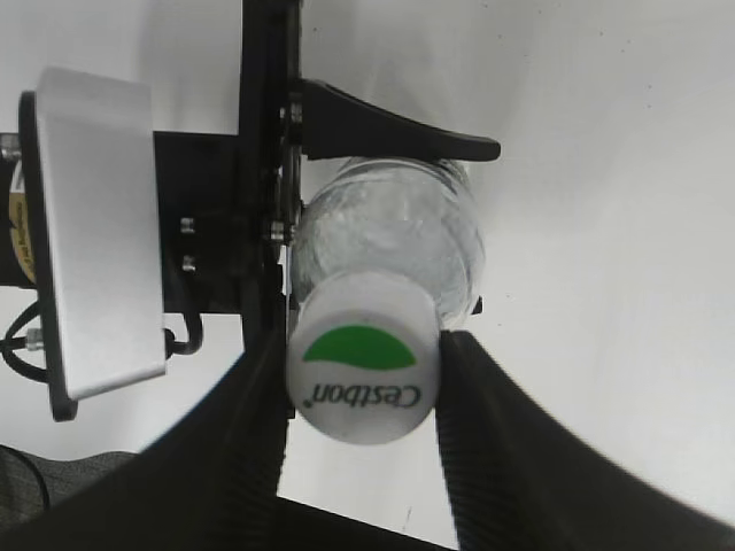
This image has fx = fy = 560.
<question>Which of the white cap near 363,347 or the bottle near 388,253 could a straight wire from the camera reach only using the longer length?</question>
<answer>the bottle</answer>
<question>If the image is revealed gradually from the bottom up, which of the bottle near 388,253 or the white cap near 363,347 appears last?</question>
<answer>the bottle</answer>
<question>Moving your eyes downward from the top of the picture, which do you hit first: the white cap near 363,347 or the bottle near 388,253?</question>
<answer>the bottle</answer>
